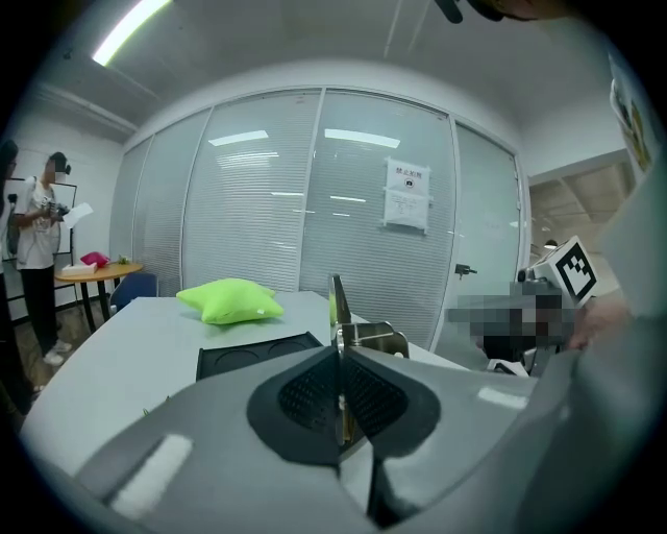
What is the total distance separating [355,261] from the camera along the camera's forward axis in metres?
1.010

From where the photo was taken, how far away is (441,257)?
0.990 meters

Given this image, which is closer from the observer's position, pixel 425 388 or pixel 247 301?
pixel 425 388

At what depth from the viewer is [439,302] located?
1.027 metres

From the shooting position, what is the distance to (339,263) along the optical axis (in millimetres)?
1014

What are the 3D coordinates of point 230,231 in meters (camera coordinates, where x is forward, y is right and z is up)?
(0.992, -0.752, 0.266)

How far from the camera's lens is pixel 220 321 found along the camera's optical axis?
1.282ft

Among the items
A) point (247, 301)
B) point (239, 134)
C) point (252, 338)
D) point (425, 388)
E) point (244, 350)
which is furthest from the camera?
point (239, 134)

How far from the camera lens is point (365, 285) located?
3.362 ft

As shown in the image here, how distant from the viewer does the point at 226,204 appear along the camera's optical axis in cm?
97.1

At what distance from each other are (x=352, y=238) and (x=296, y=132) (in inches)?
34.58

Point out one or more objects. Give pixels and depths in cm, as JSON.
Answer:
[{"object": "container", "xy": [261, 355], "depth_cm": 27.0}]

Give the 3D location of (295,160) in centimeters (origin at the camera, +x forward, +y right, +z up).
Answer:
(93.3, -27.4, 73.8)

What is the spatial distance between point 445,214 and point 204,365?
137.6 cm

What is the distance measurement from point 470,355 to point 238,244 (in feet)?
7.045

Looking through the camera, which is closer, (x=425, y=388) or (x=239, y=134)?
(x=425, y=388)

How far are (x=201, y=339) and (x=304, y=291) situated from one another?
70.2cm

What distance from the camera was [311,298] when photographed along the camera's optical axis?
860mm
